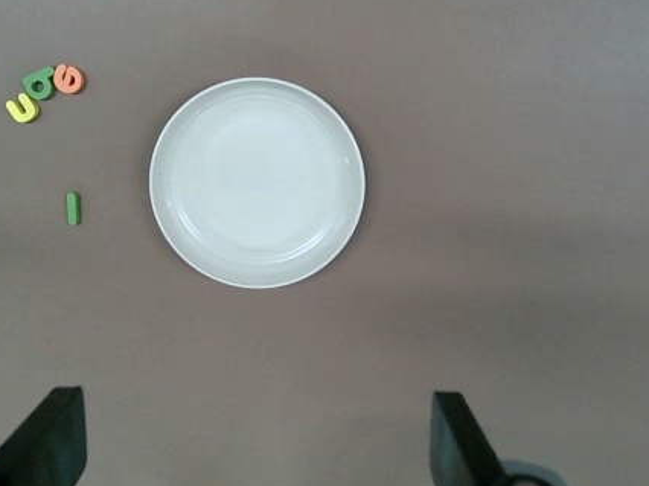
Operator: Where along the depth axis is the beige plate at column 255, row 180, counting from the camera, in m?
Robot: 0.565 meters
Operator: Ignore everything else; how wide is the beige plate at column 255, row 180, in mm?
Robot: 201 millimeters
